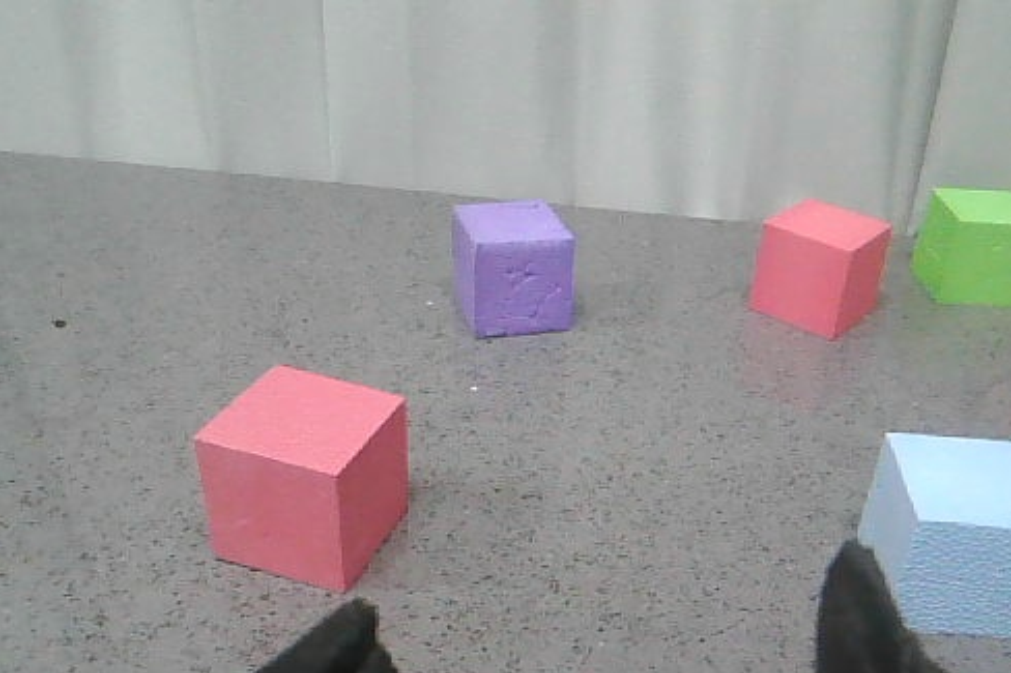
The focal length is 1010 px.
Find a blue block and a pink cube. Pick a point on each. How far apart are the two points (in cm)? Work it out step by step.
Blue block: at (962, 527), depth ≈ 39.4 cm
Pink cube: at (303, 460), depth ≈ 38.5 cm
Gap in the image plane ≈ 25.3 cm
Depth gap = 39.4 − 38.5 = 0.9 cm
Straight-line distance = √(gap in the image plane² + depth gap²) = √(25.3² + 0.9²) = 25.3 cm
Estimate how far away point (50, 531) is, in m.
0.432
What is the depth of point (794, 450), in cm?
52.9
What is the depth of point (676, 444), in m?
0.523
